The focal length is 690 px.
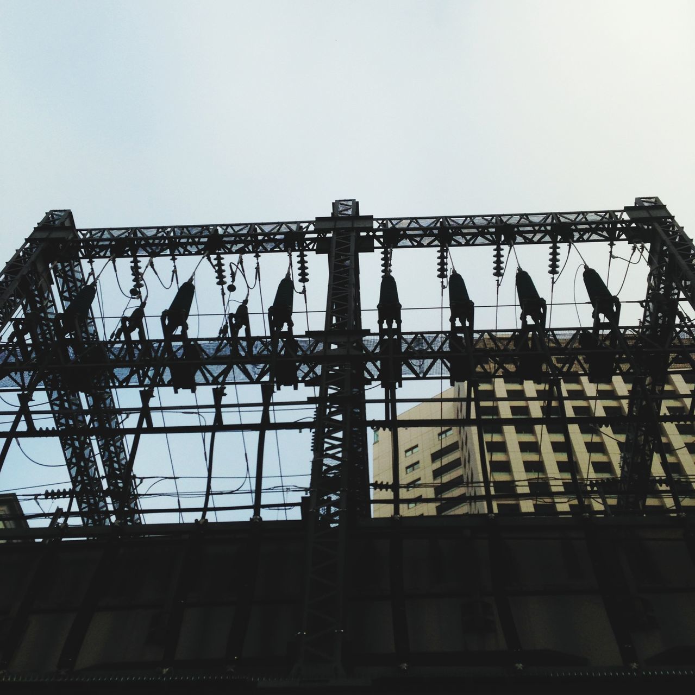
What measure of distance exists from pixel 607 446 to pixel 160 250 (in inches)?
1527

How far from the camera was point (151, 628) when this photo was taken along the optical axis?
458 inches

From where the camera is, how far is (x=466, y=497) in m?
16.0

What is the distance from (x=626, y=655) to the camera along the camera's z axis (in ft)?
33.0

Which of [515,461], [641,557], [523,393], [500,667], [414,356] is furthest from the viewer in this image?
[523,393]

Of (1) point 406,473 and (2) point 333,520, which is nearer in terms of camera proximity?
(2) point 333,520

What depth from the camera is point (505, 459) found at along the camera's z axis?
4794 cm

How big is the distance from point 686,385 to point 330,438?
48943mm

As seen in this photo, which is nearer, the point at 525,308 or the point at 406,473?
the point at 525,308

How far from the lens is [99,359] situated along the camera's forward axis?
1825cm

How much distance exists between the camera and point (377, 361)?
56.3 feet

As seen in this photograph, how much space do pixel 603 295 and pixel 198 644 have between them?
12.7 meters

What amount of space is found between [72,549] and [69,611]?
45.0 inches

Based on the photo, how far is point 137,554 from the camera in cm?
1294

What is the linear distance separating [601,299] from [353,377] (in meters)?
7.02

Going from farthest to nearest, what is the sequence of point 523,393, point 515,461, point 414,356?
point 523,393, point 515,461, point 414,356

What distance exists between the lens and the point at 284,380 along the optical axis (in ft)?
58.0

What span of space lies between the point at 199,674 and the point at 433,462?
4664cm

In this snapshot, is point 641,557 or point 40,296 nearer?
point 641,557

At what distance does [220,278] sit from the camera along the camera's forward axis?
1975cm

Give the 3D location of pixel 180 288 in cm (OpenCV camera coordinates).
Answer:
(-453, -160, 1872)

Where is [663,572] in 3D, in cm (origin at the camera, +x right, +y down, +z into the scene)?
(560, 399, 1222)

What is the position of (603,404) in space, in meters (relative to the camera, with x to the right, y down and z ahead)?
(19.67, 4.36, 52.94)
